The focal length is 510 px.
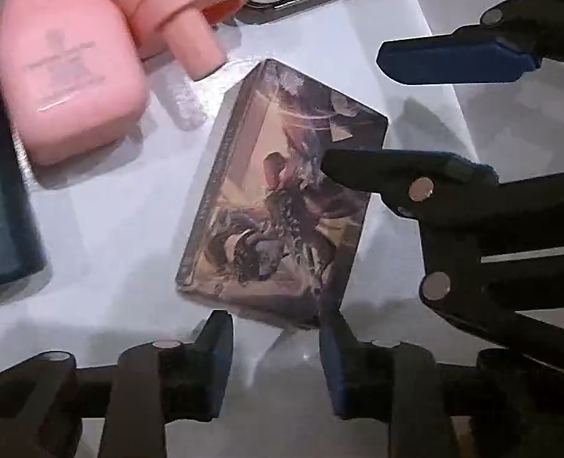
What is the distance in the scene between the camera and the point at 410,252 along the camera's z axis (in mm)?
209

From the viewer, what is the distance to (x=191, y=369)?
0.331 feet

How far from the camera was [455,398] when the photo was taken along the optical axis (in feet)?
0.30

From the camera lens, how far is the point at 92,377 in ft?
0.30

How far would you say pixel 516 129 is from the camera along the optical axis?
7.91 inches

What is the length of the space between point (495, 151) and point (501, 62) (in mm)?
77

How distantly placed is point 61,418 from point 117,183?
0.315 feet

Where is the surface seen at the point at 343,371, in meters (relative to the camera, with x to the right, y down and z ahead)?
(0.013, 0.029, 0.102)

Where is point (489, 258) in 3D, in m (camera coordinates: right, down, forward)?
(0.051, 0.008, 0.119)

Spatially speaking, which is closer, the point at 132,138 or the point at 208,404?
the point at 208,404

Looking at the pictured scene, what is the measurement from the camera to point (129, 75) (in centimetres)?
12.5

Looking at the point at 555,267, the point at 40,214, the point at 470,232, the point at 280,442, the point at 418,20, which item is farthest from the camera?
the point at 418,20

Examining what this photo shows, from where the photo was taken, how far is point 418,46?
162 millimetres

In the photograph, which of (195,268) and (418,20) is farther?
(418,20)

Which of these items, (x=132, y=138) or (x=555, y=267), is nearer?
(x=555, y=267)

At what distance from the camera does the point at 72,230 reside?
0.15 meters

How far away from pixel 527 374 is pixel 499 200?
1.71 inches

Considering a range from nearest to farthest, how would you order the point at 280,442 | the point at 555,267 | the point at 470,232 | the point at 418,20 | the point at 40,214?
the point at 555,267, the point at 470,232, the point at 40,214, the point at 280,442, the point at 418,20

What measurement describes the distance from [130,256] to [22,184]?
0.145 feet

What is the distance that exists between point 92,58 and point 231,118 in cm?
6.2

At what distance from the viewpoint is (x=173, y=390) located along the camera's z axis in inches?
3.77

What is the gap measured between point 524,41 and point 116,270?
0.487ft

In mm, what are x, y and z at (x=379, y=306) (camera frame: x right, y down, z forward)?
(39, 31, 201)
